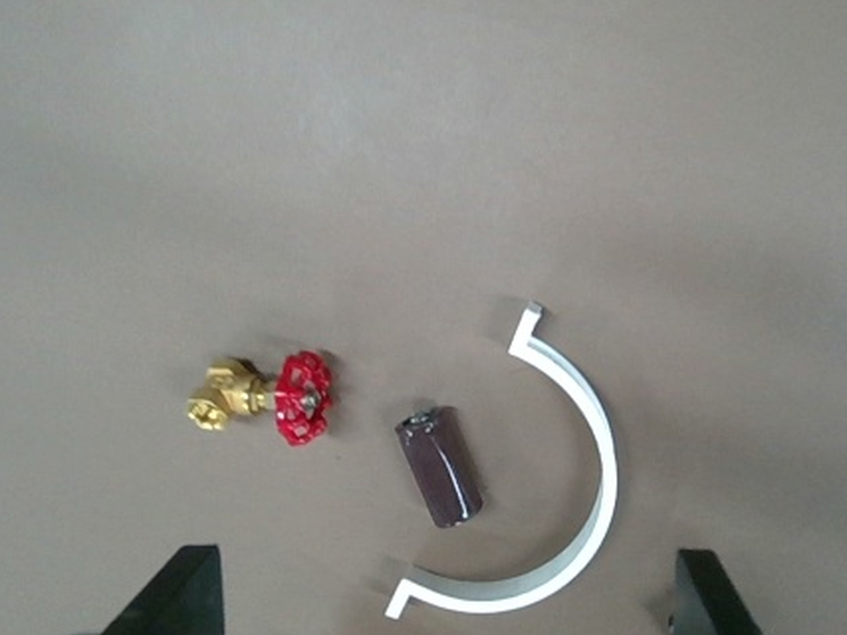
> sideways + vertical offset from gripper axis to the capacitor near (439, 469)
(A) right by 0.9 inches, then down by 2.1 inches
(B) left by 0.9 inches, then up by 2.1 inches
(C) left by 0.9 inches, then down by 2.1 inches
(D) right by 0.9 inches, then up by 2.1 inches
C
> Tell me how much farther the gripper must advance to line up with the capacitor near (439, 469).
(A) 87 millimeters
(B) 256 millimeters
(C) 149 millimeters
B
